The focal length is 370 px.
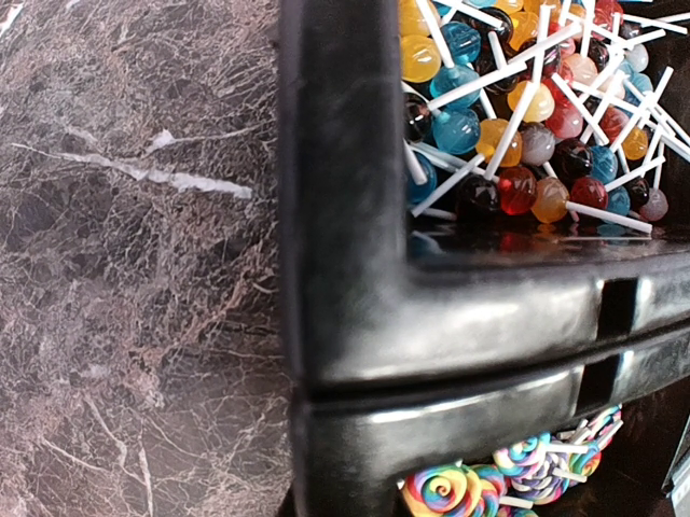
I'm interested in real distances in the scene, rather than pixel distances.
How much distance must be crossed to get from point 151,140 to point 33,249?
0.071 metres

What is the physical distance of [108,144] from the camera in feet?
0.403

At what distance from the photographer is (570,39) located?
9.7 centimetres

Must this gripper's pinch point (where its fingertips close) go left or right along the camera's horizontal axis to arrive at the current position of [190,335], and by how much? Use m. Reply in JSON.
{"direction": "left", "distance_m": 0.059}

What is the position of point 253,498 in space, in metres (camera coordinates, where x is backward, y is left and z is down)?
(-0.143, 0.038, 0.109)

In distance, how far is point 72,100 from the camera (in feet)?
0.387

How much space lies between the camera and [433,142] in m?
0.099

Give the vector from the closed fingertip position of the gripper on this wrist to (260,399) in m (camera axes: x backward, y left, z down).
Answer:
(-0.048, 0.033, 0.002)

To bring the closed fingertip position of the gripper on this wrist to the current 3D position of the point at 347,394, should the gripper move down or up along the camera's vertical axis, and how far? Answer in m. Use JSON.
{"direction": "up", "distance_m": 0.038}

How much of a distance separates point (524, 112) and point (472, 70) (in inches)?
0.81

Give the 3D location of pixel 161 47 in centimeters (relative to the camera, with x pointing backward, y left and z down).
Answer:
(-12.2, 7.1, -8.6)

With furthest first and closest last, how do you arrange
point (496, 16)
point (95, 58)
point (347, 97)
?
1. point (95, 58)
2. point (496, 16)
3. point (347, 97)

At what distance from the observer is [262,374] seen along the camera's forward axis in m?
0.139

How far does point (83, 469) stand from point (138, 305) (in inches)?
3.76

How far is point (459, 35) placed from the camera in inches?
3.67

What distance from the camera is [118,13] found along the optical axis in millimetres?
117

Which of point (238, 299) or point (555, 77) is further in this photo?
point (238, 299)

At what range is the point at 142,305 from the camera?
5.13 inches

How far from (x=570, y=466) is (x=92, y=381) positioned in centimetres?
20.9

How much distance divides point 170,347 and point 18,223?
0.292ft

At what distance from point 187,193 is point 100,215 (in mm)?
38

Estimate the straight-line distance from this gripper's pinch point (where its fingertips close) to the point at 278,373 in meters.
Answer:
0.055

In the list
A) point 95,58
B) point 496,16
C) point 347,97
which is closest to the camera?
point 347,97

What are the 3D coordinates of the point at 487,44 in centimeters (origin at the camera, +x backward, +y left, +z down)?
(-9.8, -4.9, -6.9)

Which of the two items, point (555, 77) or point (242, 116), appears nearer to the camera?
point (555, 77)

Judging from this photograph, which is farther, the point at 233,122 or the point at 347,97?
the point at 233,122

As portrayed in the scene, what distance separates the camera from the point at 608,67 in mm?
99
